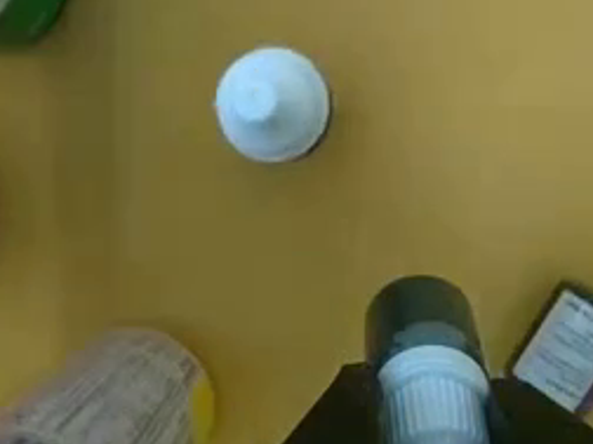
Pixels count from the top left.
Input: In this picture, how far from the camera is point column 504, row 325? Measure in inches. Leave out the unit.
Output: 6.2
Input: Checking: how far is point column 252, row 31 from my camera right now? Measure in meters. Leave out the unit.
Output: 0.155
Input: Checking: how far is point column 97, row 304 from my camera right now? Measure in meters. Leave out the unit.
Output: 0.166
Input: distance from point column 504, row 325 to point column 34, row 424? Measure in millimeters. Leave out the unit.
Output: 94
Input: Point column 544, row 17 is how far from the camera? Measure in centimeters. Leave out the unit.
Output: 14.8
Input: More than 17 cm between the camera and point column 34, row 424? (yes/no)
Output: no
